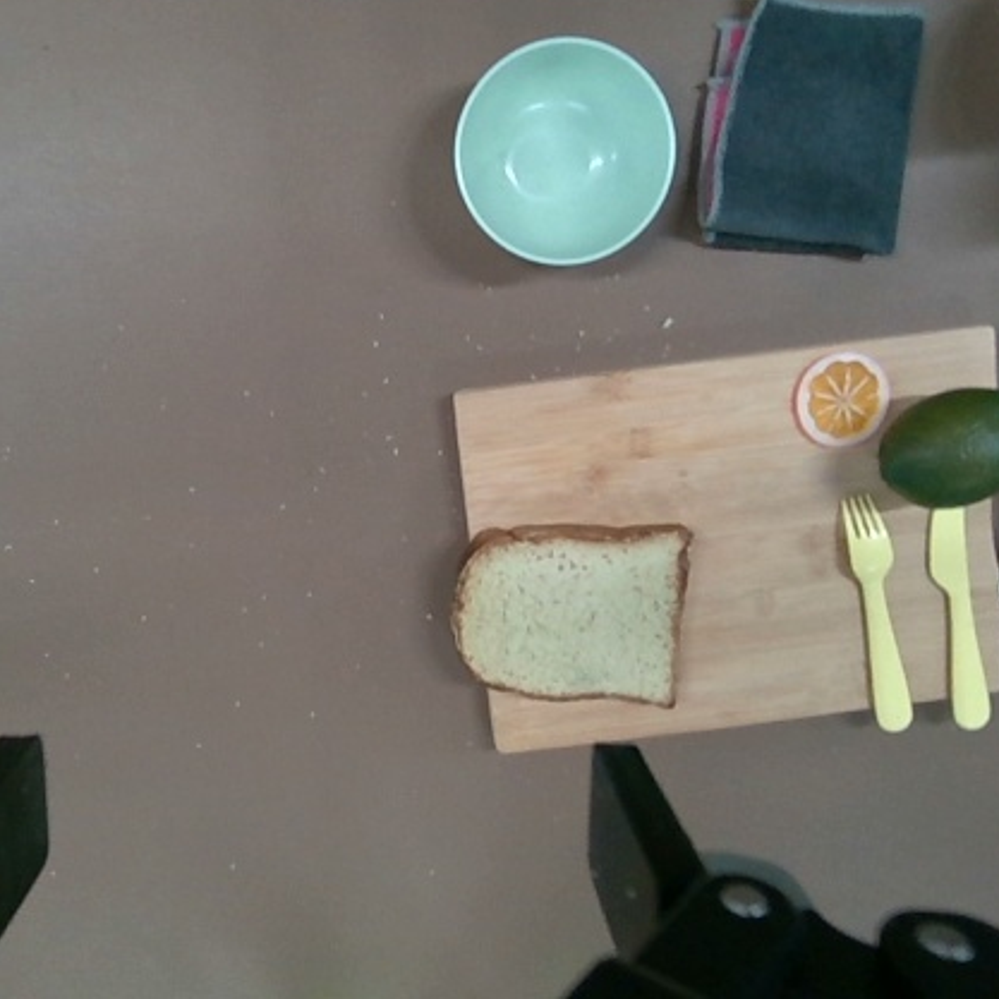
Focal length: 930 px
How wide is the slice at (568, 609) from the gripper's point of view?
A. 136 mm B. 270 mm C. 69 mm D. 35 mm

A.

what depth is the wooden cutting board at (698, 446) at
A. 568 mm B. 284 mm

A.

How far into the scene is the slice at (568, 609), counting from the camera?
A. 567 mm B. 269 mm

A.

